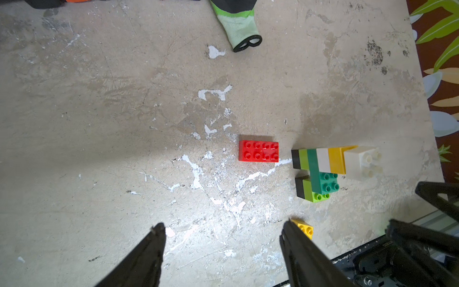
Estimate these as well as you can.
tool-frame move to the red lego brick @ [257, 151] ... 4.8 cm to the right / 4.3 cm down / 15.9 cm forward
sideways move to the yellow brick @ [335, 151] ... 14.1 cm to the right
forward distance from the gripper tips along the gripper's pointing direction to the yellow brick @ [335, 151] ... 11.9 cm
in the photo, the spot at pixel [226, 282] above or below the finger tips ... below
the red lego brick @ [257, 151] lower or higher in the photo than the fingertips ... higher
